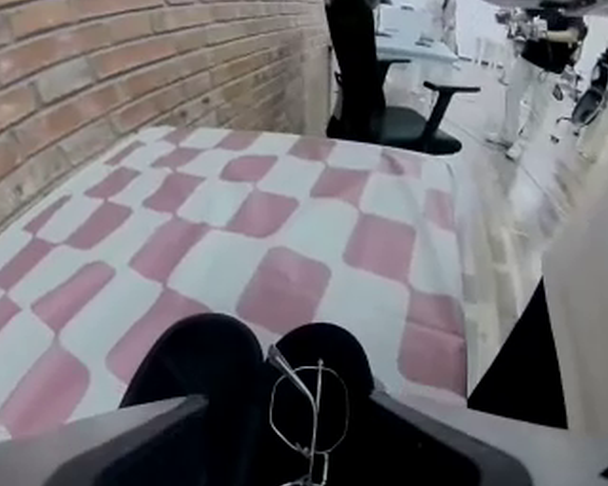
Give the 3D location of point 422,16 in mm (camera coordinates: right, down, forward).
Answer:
(1309, -2465, 2572)

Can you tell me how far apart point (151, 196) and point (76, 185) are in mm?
174

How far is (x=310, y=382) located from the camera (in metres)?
0.162

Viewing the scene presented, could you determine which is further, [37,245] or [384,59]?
[384,59]

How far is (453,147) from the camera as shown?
1.197 m

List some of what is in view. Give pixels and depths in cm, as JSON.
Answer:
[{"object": "case", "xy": [192, 359], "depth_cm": 16.4}]

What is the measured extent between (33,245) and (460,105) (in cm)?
358.5

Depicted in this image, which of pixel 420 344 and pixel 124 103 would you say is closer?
pixel 420 344

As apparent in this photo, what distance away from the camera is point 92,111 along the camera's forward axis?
424 millimetres

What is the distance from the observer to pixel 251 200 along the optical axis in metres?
0.335

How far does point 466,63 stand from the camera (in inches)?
136.30

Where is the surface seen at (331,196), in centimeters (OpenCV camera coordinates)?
(3.3, -5.6, 34.0)

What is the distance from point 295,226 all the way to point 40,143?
17.35 inches

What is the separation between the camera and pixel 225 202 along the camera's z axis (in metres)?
0.333

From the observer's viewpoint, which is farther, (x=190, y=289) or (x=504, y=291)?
(x=504, y=291)

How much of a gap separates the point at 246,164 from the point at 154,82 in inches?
14.78

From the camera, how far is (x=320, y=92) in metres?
1.673

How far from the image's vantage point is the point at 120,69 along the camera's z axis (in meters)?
0.455
